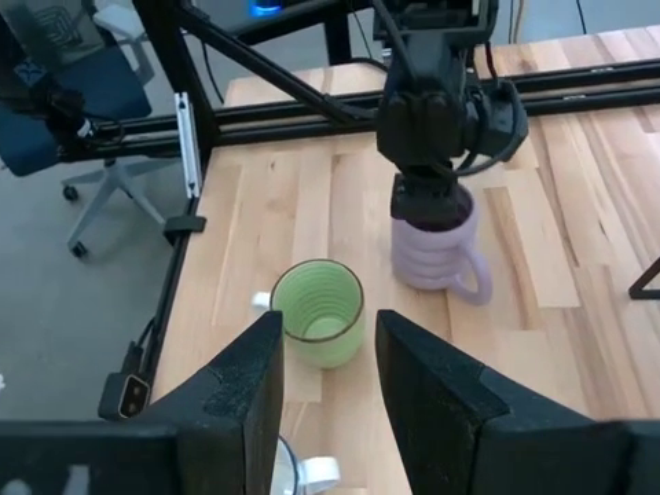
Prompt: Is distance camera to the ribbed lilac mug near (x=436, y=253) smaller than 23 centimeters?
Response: no

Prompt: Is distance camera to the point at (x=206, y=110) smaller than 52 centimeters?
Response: no

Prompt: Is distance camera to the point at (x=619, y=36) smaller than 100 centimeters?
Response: yes

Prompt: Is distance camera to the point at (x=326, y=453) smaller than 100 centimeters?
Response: yes

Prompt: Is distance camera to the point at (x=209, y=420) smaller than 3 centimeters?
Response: no

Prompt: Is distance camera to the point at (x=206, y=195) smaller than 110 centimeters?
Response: yes

